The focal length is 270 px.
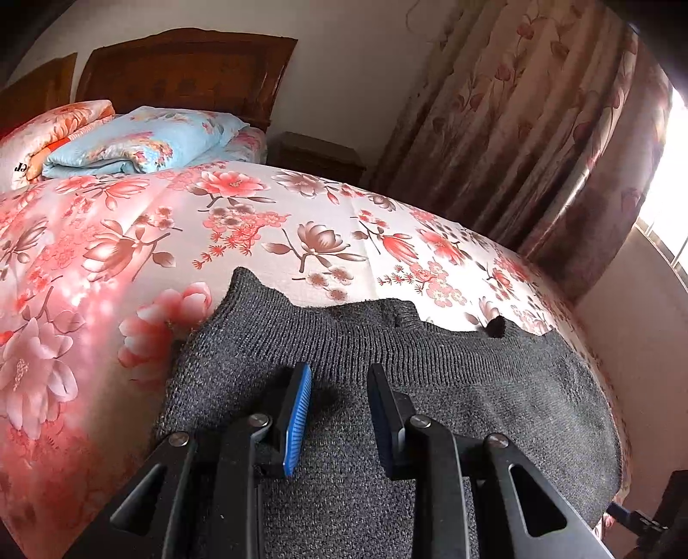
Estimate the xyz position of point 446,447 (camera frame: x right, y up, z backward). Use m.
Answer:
(0.031, -0.042, -0.063)

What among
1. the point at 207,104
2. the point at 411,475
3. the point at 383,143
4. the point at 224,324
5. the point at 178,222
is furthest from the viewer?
the point at 383,143

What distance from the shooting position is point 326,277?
21.7 centimetres

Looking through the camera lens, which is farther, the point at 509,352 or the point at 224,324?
the point at 509,352

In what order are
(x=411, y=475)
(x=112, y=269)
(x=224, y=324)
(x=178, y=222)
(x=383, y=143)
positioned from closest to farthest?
(x=411, y=475) < (x=224, y=324) < (x=112, y=269) < (x=178, y=222) < (x=383, y=143)

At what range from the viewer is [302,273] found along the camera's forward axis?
0.692 ft

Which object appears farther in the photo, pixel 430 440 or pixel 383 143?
pixel 383 143

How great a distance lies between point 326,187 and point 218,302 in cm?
25.3

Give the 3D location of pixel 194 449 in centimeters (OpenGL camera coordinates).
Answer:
(-4.4, -4.5, -6.2)

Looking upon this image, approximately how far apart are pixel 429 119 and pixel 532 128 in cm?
67.9

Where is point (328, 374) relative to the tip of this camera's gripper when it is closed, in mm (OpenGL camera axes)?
(-5, -3, -1)

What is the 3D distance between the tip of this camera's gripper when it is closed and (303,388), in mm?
34

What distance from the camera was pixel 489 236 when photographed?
663 mm

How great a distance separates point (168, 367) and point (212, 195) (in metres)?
0.198

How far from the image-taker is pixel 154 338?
129mm

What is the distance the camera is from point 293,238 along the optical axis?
0.239 m

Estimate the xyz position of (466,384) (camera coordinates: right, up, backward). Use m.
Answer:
(0.088, -0.059, -0.162)

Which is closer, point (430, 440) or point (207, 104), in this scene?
point (430, 440)

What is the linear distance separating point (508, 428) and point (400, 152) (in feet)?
4.795

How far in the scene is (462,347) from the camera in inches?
7.13

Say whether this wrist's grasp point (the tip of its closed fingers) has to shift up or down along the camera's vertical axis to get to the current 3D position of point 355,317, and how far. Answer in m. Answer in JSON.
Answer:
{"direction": "up", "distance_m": 0.023}

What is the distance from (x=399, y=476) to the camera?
65 millimetres

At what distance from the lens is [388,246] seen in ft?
0.950

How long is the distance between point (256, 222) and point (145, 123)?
854mm

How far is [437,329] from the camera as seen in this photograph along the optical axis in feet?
0.655

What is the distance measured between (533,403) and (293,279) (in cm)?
22.9

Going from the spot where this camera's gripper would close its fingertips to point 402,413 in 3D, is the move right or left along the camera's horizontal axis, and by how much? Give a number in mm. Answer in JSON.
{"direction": "right", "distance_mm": 22}
